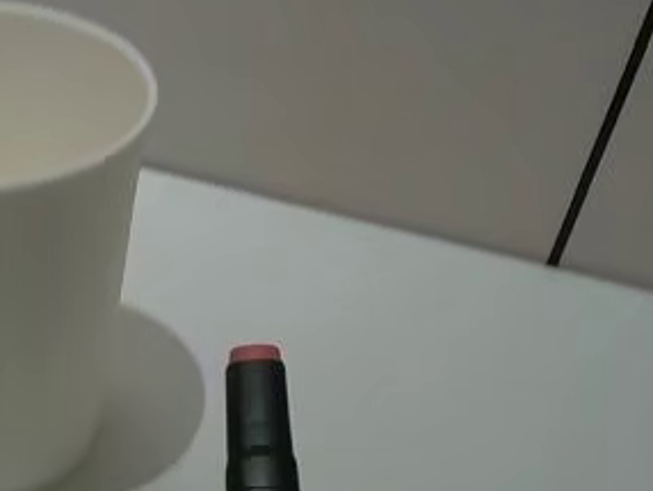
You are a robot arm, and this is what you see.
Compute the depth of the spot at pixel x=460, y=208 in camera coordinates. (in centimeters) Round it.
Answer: 36
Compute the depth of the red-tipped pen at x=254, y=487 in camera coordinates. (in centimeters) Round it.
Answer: 16
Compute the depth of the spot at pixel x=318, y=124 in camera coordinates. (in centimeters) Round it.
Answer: 36
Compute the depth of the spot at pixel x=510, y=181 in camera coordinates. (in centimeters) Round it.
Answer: 35
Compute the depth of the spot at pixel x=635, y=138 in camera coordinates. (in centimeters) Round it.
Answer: 33
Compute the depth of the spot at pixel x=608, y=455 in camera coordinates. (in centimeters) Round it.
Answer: 29
